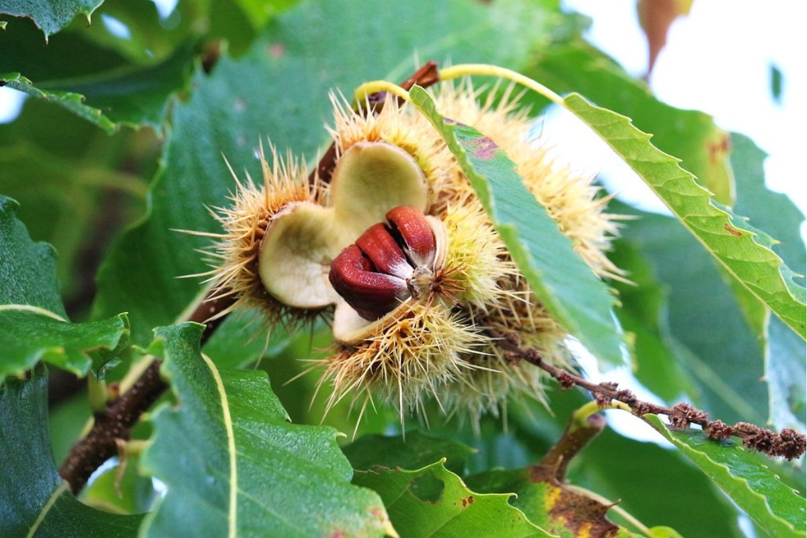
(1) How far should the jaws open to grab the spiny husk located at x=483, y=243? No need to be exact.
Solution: about 7 centimeters
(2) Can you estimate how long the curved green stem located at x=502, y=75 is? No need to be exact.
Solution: about 3 centimeters
